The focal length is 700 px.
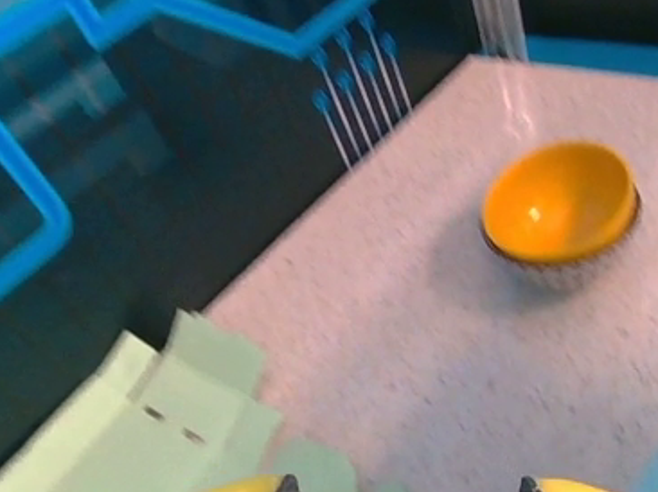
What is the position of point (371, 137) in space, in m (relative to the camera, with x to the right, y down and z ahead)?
(0.047, -0.118, 0.764)

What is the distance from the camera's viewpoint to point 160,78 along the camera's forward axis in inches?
22.86

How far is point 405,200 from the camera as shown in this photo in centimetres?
68.2

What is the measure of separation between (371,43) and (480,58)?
0.581ft

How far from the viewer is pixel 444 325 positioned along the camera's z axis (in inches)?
21.57

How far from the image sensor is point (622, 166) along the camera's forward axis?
0.483 metres

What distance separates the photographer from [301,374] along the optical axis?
1.850ft

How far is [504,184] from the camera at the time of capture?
1.749 ft

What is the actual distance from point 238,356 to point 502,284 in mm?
219

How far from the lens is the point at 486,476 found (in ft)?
1.450

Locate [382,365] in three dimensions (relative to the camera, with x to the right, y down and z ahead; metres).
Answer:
(0.042, 0.093, 0.542)

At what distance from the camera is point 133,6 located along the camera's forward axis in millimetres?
552

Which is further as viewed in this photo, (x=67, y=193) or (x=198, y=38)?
(x=198, y=38)

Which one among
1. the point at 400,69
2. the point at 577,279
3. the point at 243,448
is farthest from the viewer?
the point at 400,69

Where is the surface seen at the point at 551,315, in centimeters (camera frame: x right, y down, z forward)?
(16.9, 5.3, 51.8)

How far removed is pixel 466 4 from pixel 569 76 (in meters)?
0.160

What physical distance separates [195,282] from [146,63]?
0.196 meters

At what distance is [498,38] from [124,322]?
21.70 inches

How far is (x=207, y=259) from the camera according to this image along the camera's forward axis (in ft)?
2.144

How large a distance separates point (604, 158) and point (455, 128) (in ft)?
0.851

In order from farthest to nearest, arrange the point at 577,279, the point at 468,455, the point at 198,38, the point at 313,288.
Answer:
1. the point at 313,288
2. the point at 198,38
3. the point at 577,279
4. the point at 468,455

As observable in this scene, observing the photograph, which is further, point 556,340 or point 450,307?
point 450,307
